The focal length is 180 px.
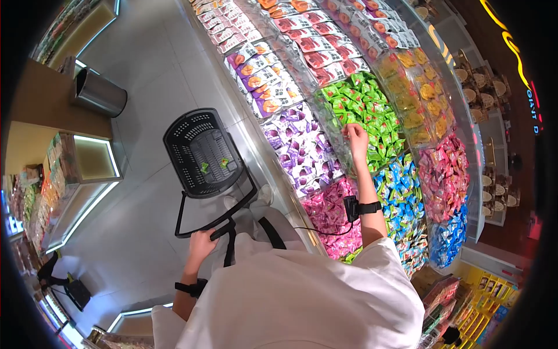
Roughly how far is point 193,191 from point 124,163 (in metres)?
0.928

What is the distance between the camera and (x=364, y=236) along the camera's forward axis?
37.6 centimetres

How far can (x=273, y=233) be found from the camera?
0.559 meters

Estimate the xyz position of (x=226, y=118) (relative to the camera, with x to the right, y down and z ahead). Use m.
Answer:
(-0.377, -0.442, 1.319)

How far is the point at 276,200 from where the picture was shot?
1378 millimetres

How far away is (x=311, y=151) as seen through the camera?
0.692m

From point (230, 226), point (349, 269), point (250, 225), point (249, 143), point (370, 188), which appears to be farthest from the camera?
point (249, 143)

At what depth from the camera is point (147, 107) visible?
1.170 meters

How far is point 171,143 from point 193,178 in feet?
0.867

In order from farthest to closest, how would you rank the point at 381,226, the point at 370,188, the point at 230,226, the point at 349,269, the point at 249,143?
the point at 249,143 > the point at 230,226 > the point at 370,188 > the point at 381,226 > the point at 349,269

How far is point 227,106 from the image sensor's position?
51.07 inches

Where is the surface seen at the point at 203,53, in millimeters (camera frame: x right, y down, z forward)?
(-640, -1094, 1245)

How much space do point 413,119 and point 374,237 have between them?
0.444m

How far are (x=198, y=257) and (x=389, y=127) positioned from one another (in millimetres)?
775

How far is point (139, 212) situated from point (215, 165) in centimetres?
82.0

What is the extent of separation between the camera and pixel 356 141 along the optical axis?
42.1 centimetres

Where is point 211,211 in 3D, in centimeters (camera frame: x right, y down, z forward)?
(-48.8, 27.9, 129.8)

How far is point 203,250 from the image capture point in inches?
17.55

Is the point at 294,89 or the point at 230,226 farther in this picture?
the point at 294,89

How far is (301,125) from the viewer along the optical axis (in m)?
0.700

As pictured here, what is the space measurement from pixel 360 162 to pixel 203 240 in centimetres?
46.9

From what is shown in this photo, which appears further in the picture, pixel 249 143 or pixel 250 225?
pixel 249 143

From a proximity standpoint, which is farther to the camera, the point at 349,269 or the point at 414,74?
the point at 414,74
